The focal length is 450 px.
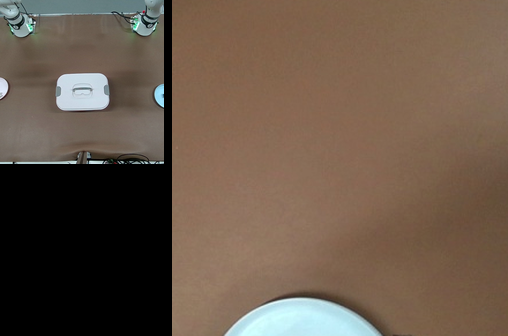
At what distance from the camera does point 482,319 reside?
1.360 ft

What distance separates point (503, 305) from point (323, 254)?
168 mm

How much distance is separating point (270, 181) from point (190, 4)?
202mm

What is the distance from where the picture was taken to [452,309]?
416 mm

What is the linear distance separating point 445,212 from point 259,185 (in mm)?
178

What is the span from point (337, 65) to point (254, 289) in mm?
232

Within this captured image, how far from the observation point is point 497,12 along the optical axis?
0.44m

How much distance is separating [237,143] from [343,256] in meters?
0.15

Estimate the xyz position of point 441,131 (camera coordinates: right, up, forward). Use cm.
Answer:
(9.3, 3.4, 43.2)

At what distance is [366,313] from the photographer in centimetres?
41.9

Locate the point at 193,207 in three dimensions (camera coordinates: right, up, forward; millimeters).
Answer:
(-147, -39, 434)

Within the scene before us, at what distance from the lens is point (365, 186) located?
43.0 centimetres

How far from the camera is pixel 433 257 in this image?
1.382 ft

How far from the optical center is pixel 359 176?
431 millimetres

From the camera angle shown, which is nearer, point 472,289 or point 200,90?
point 472,289

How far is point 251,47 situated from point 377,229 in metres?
0.22

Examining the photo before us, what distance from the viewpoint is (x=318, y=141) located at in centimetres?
43.5

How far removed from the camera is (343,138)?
435 mm

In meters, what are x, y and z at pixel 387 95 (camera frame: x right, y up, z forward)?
(0.044, 0.069, 0.437)
